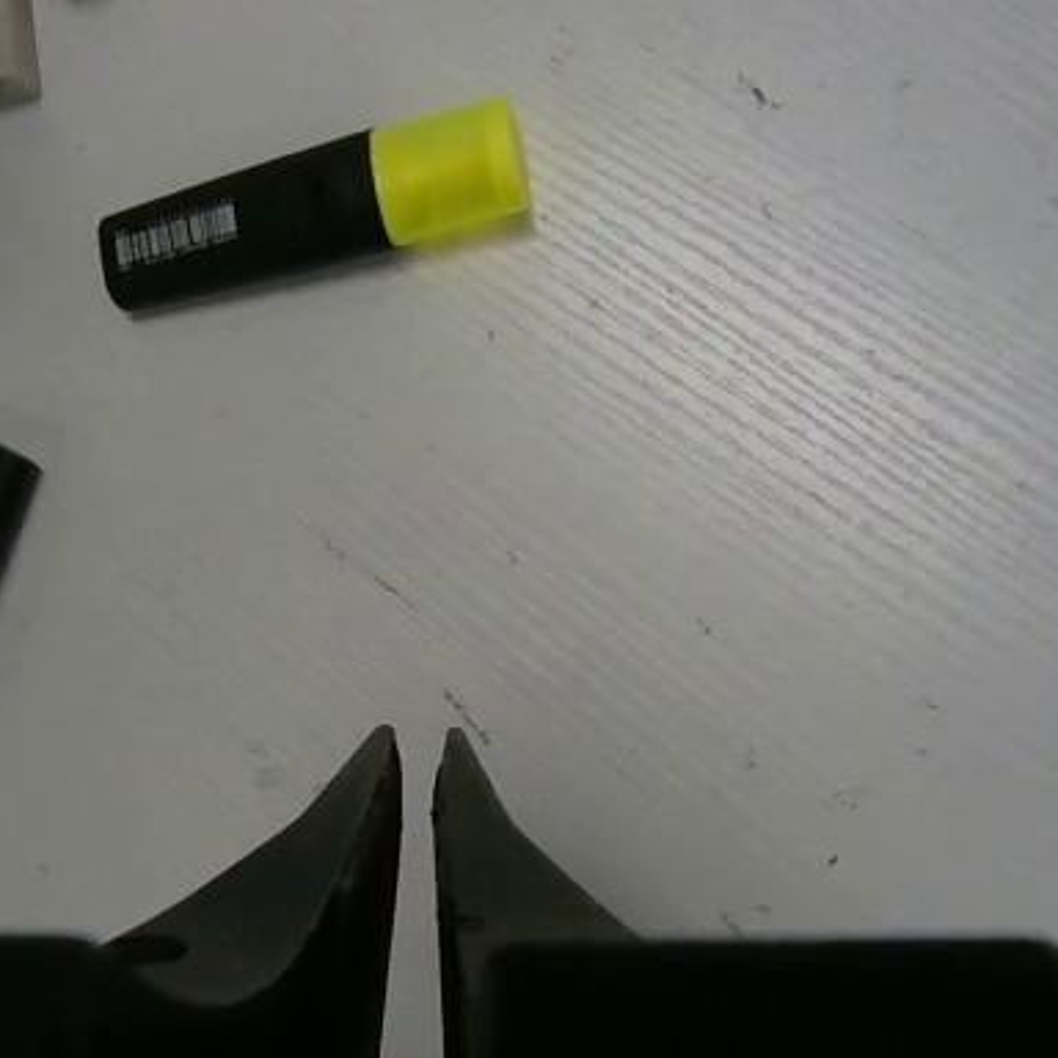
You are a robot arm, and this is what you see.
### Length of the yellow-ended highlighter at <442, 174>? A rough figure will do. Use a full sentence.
End to end, the yellow-ended highlighter at <442, 174> spans about 10 centimetres.

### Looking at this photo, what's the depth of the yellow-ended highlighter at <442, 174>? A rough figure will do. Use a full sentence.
The yellow-ended highlighter at <442, 174> lies at roughly 24 centimetres from the camera.

